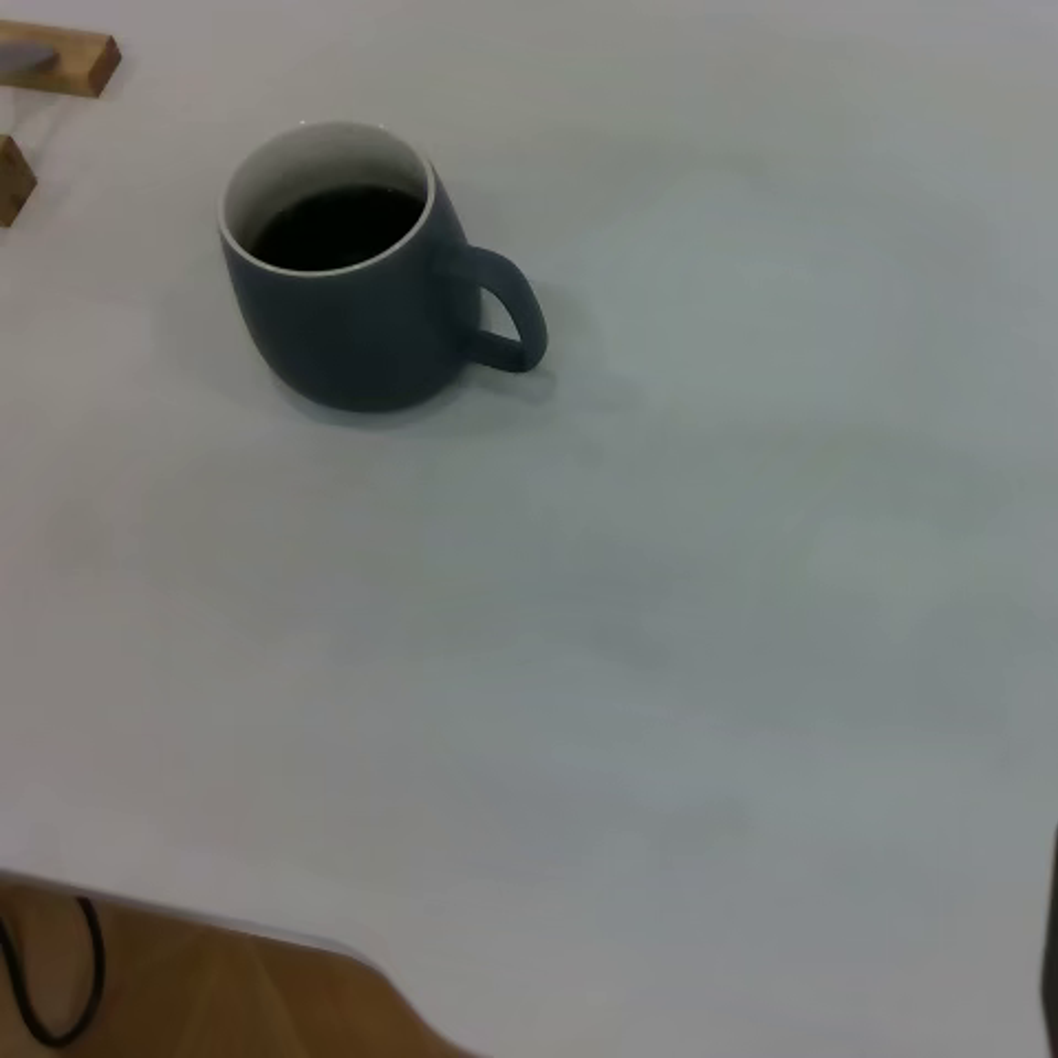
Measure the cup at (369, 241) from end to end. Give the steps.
Physical size ≈ 11.5 cm
Edge pixels: (334, 124), (418, 402)
Size in the image = √((418 - 334)² + (402 - 124)²) = 290 px
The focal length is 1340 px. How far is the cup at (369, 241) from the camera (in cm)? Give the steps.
Depth = focal length × physical size / size in the image = 1340 × 11.5 / 290 = 53.1 cm
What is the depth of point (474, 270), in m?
0.53
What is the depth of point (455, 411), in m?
0.57
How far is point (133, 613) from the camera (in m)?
0.52
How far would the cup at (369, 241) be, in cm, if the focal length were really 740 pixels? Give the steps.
Depth = focal length × physical size / size in the image = 740 × 11.5 / 290 = 29.3 cm
